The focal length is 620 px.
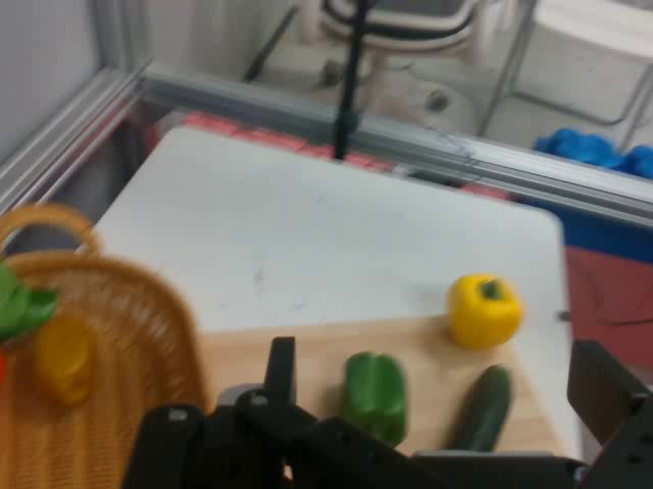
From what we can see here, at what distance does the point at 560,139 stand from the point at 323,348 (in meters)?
1.318

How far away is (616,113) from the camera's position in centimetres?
241.2

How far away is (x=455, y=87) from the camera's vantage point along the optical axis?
2.495m

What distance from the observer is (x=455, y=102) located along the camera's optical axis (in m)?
2.466

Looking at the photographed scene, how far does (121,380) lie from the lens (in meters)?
0.589

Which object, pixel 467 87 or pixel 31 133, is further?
pixel 467 87

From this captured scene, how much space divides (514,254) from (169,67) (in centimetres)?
64.8

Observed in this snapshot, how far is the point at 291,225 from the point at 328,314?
5.96 inches

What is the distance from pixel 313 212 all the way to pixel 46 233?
0.352 meters

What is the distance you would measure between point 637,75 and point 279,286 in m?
2.139

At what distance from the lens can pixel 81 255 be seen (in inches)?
23.97

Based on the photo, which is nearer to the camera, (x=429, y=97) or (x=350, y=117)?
(x=350, y=117)

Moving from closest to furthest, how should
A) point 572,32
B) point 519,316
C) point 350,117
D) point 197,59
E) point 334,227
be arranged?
1. point 519,316
2. point 334,227
3. point 350,117
4. point 197,59
5. point 572,32

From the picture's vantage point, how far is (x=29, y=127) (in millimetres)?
846

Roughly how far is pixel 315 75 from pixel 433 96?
0.499 metres

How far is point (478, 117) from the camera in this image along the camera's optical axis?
241.9 cm

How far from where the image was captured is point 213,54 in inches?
74.78

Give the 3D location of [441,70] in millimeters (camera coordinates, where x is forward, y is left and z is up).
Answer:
(2473, -455, 693)

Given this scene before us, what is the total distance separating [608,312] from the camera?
1373 mm

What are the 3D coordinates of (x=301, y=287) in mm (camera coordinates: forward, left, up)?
(716, 30, -51)

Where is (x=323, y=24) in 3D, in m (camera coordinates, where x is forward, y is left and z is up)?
(1.501, 0.008, 0.531)

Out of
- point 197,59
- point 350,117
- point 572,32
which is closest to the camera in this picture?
point 350,117

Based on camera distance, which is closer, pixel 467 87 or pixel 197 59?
pixel 197 59
